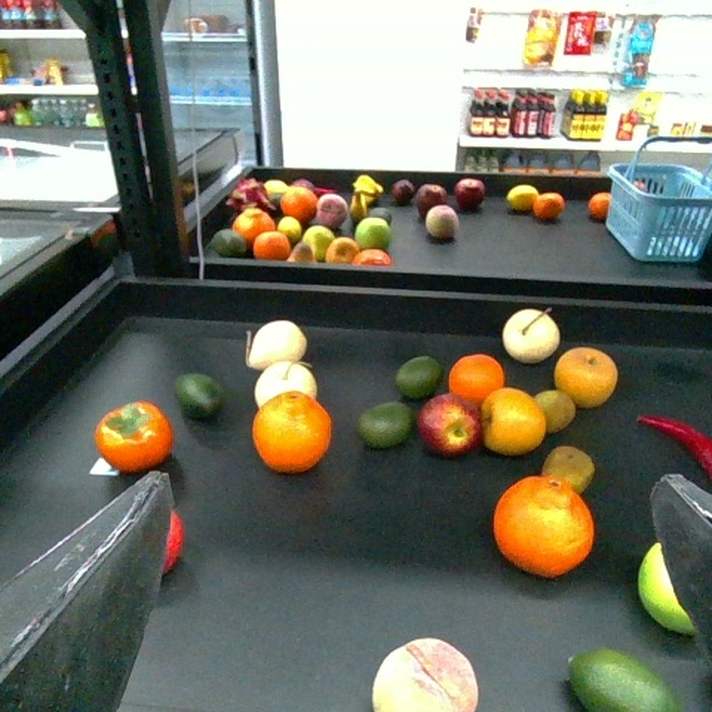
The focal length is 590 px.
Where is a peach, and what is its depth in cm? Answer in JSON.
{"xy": [423, 680], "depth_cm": 46.1}
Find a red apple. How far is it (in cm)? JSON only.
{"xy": [448, 426], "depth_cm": 75.6}
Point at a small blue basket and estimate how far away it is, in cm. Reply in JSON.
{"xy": [668, 209], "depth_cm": 152.2}
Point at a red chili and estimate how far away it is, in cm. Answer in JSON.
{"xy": [693, 445], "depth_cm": 79.5}
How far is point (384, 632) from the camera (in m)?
0.564
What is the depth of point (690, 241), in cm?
157.1
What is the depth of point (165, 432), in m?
0.742
